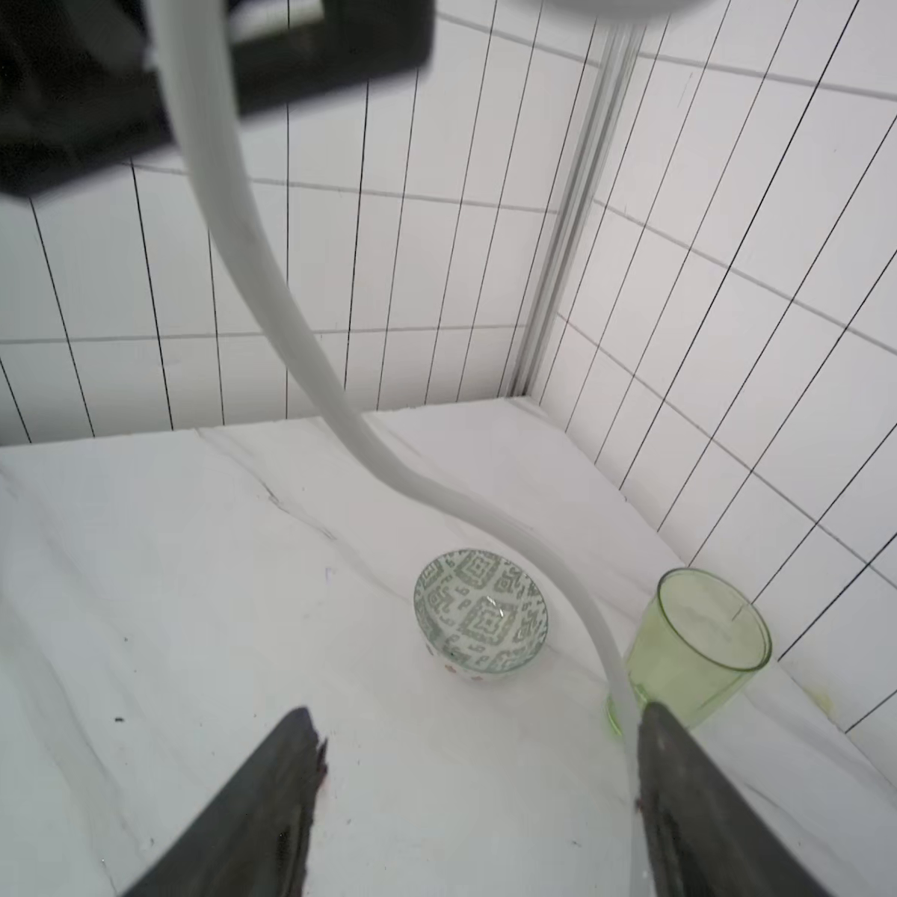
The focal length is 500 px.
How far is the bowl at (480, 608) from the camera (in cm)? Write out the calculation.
Real span ≈ 11.3 cm
Edges: (423, 635), (539, 590)
Apparent span = √((539 - 423)² + (635 - 590)²) = 124 px
Distance from the camera = focal length × real span / apparent span = 500 × 11.3 / 124 = 45.6 cm
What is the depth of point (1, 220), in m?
0.452
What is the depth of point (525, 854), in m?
0.350
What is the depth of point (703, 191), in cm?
57.0
